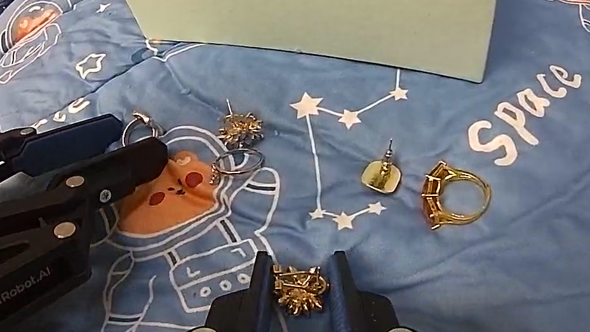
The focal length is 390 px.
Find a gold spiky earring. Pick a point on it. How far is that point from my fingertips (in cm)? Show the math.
Where the fingertips would meet: at (301, 269), depth ≈ 12.9 cm
Gold spiky earring: at (299, 291), depth ≈ 11.6 cm
Forward = object depth - fingertip depth = 11.6 - 12.9 = -1.3 cm
Right of the fingertips ≈ -0.1 cm
Down from the fingertips ≈ 0.3 cm
Distance = sqrt(forward^2 + right^2 + down^2) = sqrt((-1.3)^2 + (-0.1)^2 + 0.3^2) = 1.3 cm
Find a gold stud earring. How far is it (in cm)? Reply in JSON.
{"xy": [381, 175], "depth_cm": 14.0}
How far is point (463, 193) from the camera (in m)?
0.129
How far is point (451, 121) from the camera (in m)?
0.148
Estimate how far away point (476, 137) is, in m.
0.141
